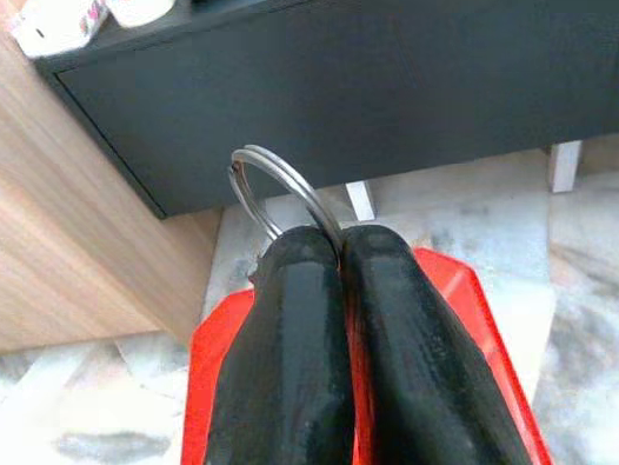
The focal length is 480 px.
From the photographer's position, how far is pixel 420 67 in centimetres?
62.5

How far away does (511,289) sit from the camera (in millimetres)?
835

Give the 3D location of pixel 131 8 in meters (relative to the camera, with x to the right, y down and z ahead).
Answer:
(-0.235, -0.295, 0.616)

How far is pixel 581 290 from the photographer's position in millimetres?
798

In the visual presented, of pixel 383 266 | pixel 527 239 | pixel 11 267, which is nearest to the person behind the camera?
pixel 383 266

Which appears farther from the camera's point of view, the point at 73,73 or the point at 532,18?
the point at 73,73

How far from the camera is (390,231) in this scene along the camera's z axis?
0.087 m

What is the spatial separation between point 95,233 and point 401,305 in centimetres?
74.9

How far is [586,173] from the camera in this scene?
3.026 feet

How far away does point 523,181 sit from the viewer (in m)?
0.956

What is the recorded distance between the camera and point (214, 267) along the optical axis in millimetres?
1064

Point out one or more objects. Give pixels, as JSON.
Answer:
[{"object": "silver key ring", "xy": [285, 185]}]

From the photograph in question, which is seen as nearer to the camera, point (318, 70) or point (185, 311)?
point (318, 70)

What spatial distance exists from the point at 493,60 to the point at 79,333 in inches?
33.79

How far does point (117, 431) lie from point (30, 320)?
0.258m

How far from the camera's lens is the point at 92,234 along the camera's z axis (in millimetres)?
724

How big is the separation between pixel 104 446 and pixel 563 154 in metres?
0.993

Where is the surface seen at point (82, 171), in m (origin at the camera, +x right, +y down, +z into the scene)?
(-0.345, -0.094, 0.724)
